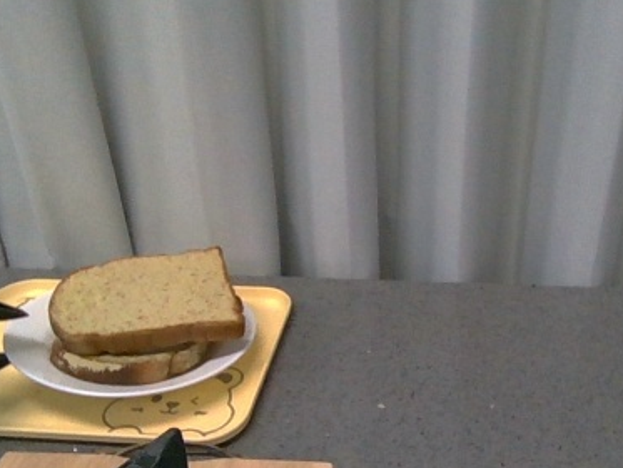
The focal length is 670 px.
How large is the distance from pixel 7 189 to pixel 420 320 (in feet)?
1.518

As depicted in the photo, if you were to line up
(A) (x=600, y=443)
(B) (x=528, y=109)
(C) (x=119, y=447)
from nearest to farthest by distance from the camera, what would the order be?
(A) (x=600, y=443) → (C) (x=119, y=447) → (B) (x=528, y=109)

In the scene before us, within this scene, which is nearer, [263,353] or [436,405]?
[436,405]

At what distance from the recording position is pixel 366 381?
56.3 centimetres

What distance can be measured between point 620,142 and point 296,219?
13.48 inches

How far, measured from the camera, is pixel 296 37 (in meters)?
0.646

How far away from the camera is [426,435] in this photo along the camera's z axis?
1.621 feet

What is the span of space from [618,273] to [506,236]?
13.2 centimetres

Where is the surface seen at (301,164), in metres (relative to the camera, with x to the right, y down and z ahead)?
(-0.009, -0.070, 0.705)

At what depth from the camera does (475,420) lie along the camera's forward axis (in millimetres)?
505

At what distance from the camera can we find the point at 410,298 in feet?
2.263

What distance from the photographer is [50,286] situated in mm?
742

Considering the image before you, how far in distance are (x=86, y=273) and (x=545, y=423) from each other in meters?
0.392

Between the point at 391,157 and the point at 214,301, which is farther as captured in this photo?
the point at 391,157

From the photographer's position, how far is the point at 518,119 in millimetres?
667

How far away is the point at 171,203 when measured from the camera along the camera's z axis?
733mm

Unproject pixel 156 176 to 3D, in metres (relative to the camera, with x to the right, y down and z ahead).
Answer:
(-0.159, -0.058, 0.725)

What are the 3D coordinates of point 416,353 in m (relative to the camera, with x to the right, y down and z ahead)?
(0.096, 0.109, 0.595)

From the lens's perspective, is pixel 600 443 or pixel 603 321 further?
pixel 603 321

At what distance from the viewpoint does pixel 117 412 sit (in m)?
0.547

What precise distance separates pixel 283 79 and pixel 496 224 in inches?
10.66

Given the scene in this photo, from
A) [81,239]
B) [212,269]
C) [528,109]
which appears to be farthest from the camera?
[81,239]

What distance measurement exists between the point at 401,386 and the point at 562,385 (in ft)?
0.449
